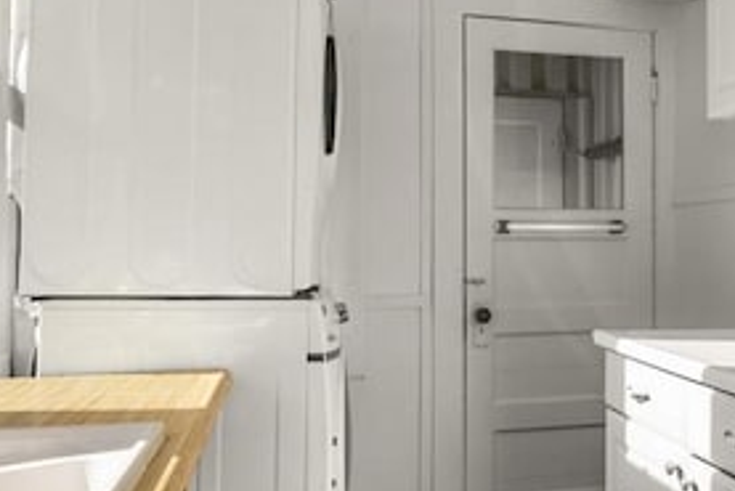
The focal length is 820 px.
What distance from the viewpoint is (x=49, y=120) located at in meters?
2.09

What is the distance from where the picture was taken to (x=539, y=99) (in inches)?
120

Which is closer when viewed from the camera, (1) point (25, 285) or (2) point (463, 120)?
(1) point (25, 285)

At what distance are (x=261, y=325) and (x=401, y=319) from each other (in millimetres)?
926

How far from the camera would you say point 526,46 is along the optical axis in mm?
3018

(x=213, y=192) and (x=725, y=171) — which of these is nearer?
(x=213, y=192)

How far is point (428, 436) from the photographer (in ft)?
9.78

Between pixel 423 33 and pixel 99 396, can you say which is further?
pixel 423 33

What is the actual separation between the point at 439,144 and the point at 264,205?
3.46ft

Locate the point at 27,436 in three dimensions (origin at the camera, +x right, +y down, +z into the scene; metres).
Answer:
(-0.60, 0.34, 1.56)

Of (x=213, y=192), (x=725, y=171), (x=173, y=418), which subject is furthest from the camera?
(x=725, y=171)

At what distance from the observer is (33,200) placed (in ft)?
6.88

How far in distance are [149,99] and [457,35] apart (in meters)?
1.30

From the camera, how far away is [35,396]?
192 cm

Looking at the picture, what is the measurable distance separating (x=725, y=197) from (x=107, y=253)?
1.95m

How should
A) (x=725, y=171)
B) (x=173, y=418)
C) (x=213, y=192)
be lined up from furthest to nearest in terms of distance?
(x=725, y=171), (x=213, y=192), (x=173, y=418)

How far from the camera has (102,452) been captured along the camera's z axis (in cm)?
144

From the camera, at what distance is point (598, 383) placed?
10.1ft

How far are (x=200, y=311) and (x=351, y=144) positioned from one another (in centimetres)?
105

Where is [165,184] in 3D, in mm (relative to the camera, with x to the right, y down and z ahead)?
(-486, -152, 2093)

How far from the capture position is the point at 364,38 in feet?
9.67

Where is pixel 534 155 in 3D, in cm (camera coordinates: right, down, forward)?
(65, -35, 306)

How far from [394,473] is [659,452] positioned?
1.33 m
